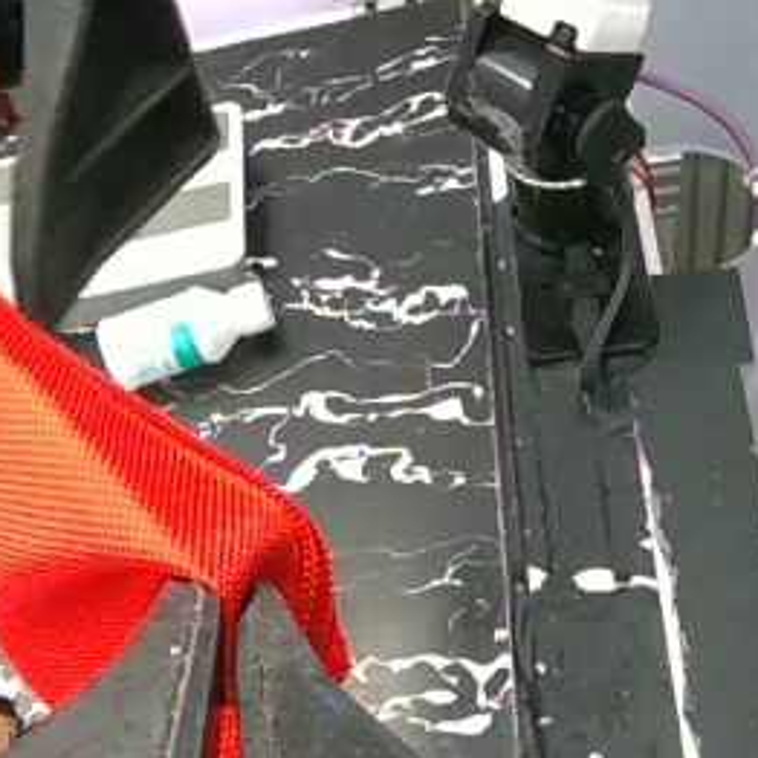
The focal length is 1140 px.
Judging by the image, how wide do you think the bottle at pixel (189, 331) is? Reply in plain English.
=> About 0.042 m across.
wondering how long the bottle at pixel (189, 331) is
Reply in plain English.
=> Looks like 0.100 m.
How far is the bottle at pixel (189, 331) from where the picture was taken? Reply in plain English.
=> Roughly 0.657 m.
